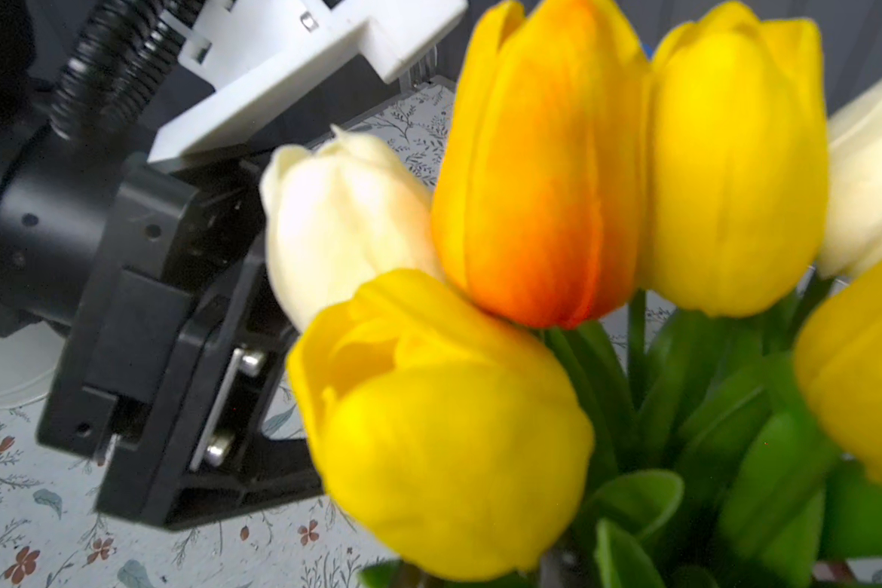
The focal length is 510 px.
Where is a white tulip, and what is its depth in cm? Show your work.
Position in the image: (347, 206)
Edges: (266, 248), (425, 187)
Size in pixels = sqrt((425 - 266)**2 + (248 - 187)**2) = 170 px
True size ~ 3.1 cm
Depth = focal length * true size / size in pixels = 510 * 3.1 / 170 = 9.3 cm
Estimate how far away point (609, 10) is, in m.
0.069
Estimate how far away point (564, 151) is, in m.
0.068
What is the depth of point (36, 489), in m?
0.352
